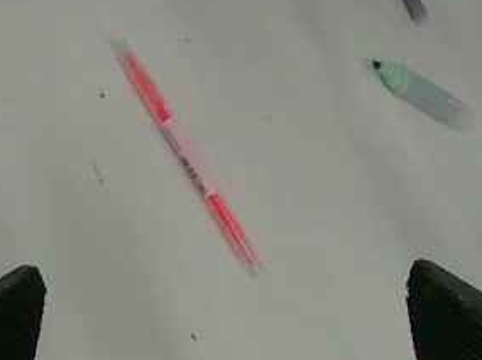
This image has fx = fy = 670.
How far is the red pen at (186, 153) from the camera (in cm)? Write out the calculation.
Actual size ~ 15.4 cm
Opposite edges: (119, 42), (259, 273)
Size in pixels = sqrt((259 - 119)**2 + (273 - 42)**2) = 270 px
Depth = focal length * actual size / size in pixels = 670 * 15.4 / 270 = 38.2 cm
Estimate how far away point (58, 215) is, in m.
0.322
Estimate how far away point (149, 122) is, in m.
0.370
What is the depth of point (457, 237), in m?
0.481
